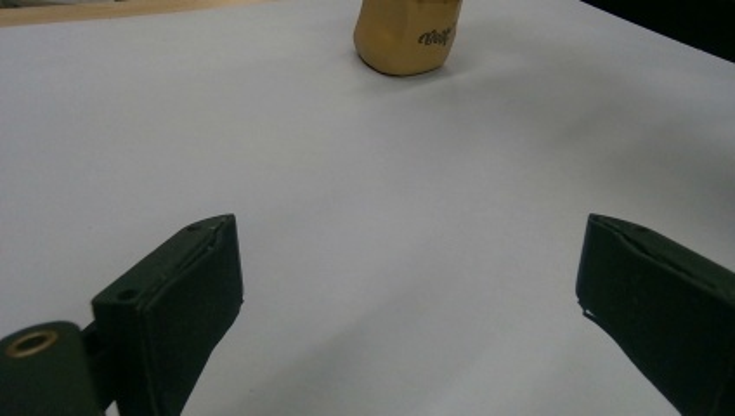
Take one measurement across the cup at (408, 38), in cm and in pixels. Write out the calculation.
Real span ~ 8.1 cm
Edge pixels: (354, 38), (453, 38)
Span in the image = 453 - 354 = 99 px
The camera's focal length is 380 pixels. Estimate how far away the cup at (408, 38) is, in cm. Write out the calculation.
Depth = focal length * real span / span in the image = 380 * 8.1 / 99 = 31.1 cm
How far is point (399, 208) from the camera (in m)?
0.206
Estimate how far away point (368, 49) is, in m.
0.302
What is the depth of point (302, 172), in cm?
21.6
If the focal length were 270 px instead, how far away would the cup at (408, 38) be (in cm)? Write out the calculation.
Depth = focal length * real span / span in the image = 270 * 8.1 / 99 = 22.1 cm
